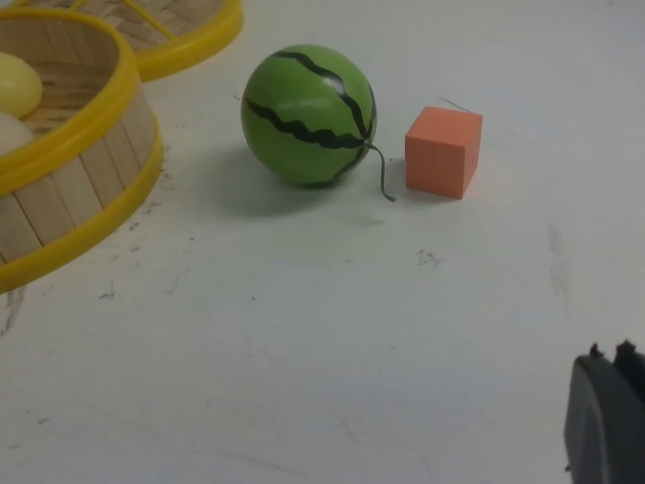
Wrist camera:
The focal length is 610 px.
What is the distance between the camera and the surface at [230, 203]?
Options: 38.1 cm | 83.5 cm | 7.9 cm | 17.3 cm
38.1 cm
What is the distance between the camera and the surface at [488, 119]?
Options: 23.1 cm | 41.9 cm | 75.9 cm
41.9 cm
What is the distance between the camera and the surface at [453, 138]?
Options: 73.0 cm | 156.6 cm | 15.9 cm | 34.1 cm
34.1 cm
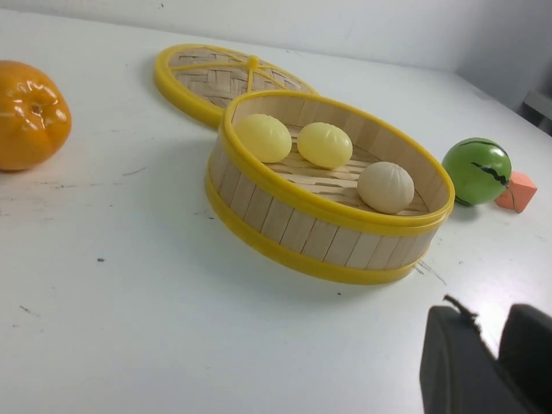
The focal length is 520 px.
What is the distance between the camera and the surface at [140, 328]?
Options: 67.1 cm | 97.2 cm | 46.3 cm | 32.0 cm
32.0 cm
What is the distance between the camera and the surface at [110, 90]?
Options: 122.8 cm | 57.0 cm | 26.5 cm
57.0 cm
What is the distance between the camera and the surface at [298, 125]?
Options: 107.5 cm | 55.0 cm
55.0 cm
